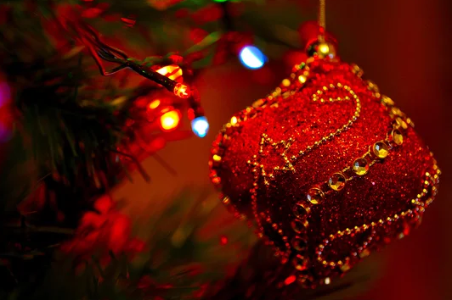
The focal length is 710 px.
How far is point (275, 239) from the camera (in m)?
0.248
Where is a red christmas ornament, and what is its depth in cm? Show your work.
Position in the image: (324, 169)
Opposite edges: (227, 124), (420, 215)
Span in pixels = √((420 − 227)² + (215 − 124)²) = 213 px
Actual span ≈ 7.3 cm
Depth = focal length × actual span ÷ span in pixels = 710 × 7.3 ÷ 213 = 24.3 cm
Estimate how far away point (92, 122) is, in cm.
24.5
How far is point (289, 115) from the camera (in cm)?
24.2
